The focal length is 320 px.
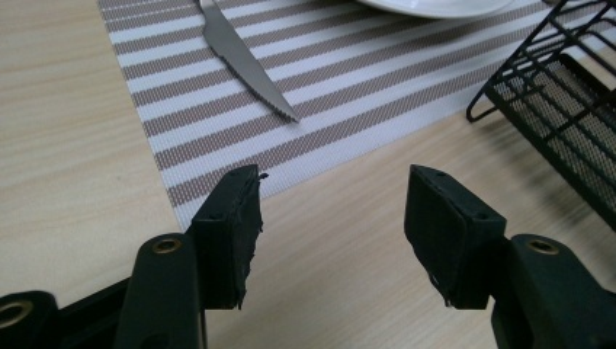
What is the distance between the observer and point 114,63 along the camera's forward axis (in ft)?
0.636

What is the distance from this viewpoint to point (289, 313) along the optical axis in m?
0.140

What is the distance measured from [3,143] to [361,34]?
9.09 inches

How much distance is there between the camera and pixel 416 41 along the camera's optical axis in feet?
0.812

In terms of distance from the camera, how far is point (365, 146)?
0.190 m

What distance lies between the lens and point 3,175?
0.152 metres

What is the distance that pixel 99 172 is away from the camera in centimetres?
15.9

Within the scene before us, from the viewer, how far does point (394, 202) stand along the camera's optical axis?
17.4 centimetres

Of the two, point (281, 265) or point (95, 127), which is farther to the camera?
point (95, 127)

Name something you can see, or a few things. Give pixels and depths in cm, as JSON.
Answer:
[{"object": "knife", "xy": [243, 58], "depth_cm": 20.7}]

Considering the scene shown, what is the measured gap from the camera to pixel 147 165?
0.540 feet

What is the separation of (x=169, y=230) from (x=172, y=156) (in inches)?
1.62

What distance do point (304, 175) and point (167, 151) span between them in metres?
0.075

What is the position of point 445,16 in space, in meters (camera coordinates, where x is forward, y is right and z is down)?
(0.206, 0.090, -0.104)

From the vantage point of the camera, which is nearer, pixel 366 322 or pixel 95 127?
pixel 366 322

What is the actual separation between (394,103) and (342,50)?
0.057 metres

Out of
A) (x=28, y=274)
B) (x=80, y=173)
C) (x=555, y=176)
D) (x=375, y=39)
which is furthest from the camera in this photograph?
(x=375, y=39)

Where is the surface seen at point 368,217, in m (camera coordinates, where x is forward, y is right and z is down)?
(0.168, 0.032, 0.023)
